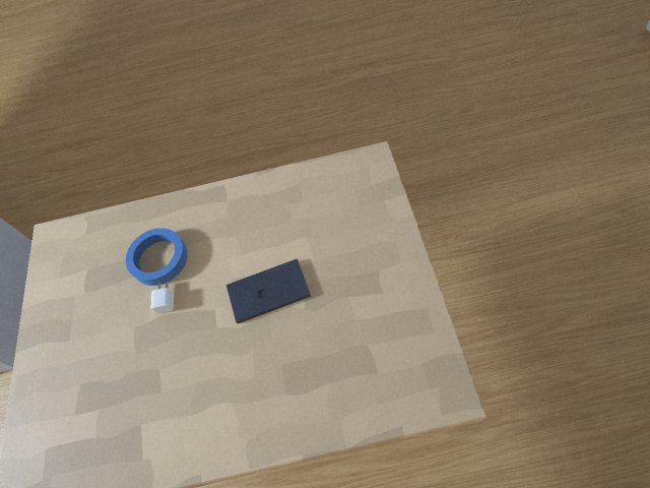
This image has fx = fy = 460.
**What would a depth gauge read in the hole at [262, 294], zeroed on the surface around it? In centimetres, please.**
0.3 centimeters

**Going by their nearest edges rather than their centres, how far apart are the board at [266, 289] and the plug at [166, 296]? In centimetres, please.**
9.3 centimeters

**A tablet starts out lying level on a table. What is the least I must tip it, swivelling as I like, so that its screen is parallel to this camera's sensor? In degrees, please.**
30°

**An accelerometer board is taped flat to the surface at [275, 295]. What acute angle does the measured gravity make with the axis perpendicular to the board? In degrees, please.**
0°

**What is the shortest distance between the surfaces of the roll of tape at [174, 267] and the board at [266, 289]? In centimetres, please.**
9.5 centimeters

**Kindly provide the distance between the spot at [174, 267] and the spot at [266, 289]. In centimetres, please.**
16.9 centimeters

